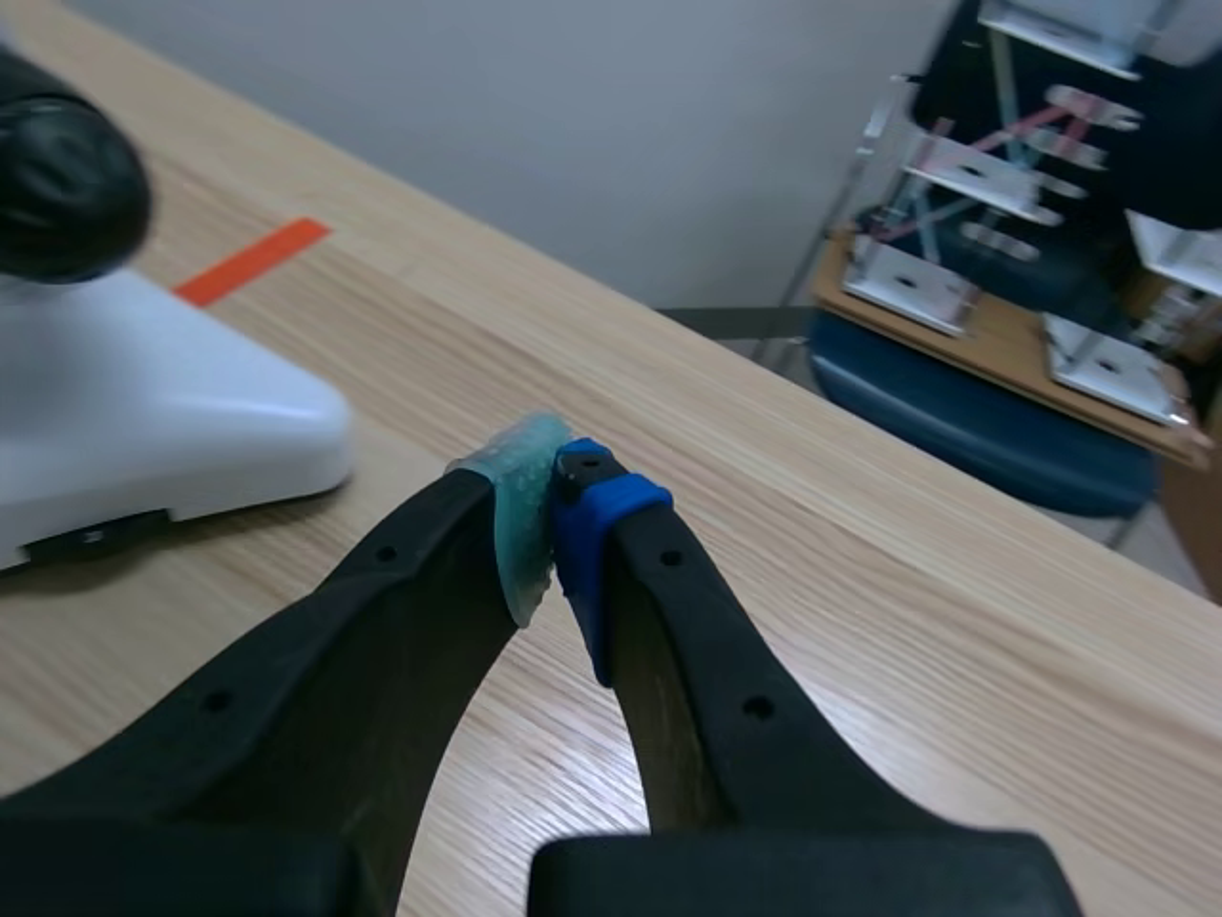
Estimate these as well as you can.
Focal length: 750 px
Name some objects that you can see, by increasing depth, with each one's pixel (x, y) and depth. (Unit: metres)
white plastic device: [121, 398]; 0.243 m
wooden board: [997, 663]; 0.309 m
orange tape strip: [251, 262]; 0.376 m
dark blue chair: [1033, 453]; 0.876 m
white plastic device: [1188, 258]; 0.906 m
dark blue chair: [1167, 170]; 0.930 m
white plastic device: [1123, 375]; 0.938 m
white metal bracket: [1051, 142]; 0.941 m
wooden board: [1005, 344]; 0.963 m
white plastic device: [923, 291]; 0.994 m

